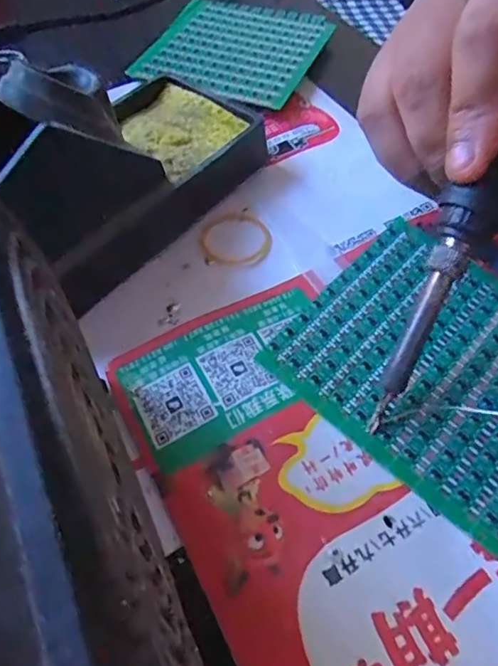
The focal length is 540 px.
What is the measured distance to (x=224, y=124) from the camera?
0.262 metres

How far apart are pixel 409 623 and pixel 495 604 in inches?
1.07

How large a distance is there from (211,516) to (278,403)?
4.3 centimetres

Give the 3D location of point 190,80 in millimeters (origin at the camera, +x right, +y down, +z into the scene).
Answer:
(-34, -145, 303)

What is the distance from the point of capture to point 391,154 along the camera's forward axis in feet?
0.644

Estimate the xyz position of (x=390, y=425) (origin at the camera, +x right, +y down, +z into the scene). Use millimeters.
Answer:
(49, 31, 190)

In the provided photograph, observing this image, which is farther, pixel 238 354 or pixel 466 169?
pixel 238 354

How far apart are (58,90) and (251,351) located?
11.6 cm

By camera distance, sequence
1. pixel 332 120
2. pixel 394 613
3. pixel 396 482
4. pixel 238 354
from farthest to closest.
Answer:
pixel 332 120
pixel 238 354
pixel 396 482
pixel 394 613

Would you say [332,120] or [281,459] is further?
[332,120]

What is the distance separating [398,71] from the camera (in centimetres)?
18.4

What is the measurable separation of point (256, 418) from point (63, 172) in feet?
0.364

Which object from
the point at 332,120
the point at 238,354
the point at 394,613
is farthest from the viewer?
the point at 332,120

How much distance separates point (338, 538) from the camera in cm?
17.0

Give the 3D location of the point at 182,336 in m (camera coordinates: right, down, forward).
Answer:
(-0.026, 0.001, 0.211)

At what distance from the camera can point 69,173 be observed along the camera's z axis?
19.4cm

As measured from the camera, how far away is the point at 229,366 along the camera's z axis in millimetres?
203

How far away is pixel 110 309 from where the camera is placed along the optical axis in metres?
0.226

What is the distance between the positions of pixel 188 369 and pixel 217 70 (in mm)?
195

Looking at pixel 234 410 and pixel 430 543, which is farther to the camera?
pixel 234 410

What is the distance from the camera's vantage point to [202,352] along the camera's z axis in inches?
8.14

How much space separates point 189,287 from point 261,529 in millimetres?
103

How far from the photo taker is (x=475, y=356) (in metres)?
0.203
